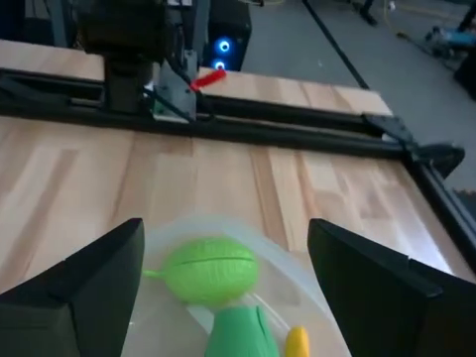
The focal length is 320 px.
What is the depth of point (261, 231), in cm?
30.8
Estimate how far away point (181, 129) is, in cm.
38.5
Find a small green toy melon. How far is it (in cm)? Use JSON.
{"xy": [209, 273], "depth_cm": 21.3}
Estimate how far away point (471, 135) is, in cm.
215.2
